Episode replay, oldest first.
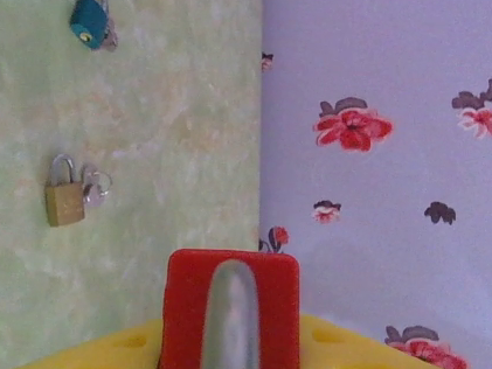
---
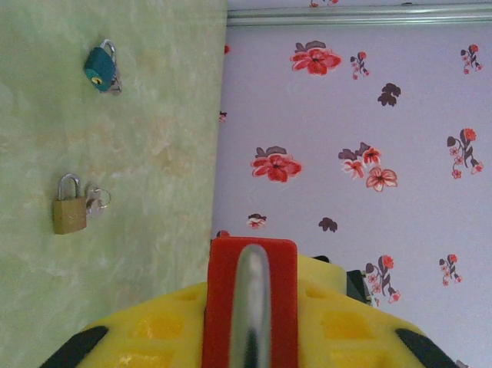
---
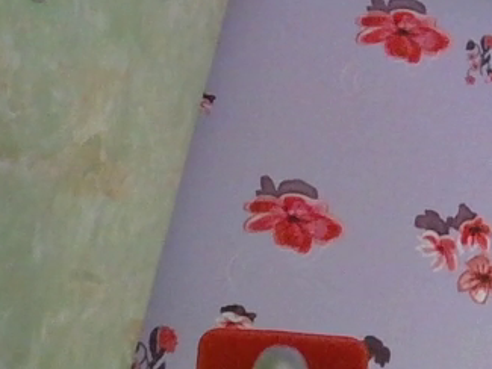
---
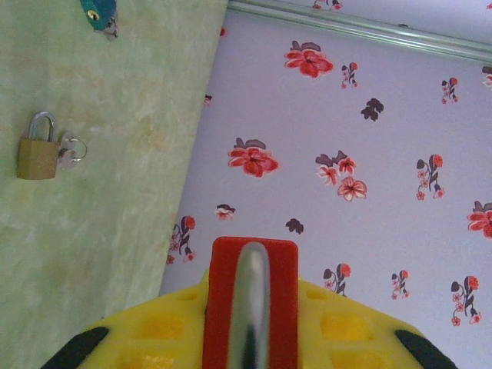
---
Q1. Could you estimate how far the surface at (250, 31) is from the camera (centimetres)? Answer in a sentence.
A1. I'd say 73.1 cm.

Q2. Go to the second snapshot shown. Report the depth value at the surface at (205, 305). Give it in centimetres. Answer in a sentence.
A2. It's about 7.0 cm away.

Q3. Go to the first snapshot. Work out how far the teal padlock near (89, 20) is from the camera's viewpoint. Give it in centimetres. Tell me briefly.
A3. Close to 28.6 cm.

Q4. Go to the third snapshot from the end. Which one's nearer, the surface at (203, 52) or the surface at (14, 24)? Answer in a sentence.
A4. The surface at (14, 24) is closer.

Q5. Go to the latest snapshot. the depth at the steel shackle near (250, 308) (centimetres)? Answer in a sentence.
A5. I'd estimate 5.9 cm.

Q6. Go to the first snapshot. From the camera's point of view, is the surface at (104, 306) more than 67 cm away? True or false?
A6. False.

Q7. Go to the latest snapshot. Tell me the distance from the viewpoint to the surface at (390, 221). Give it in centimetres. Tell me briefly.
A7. Depth: 70.5 cm.

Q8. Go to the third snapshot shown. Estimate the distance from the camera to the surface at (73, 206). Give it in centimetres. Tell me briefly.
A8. About 37.2 cm from the camera.

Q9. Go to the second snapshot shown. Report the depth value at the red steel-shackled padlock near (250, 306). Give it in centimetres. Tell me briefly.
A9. Somewhere near 5.6 cm.

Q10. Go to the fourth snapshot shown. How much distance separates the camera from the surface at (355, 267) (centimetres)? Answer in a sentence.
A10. It's 69.6 cm away.

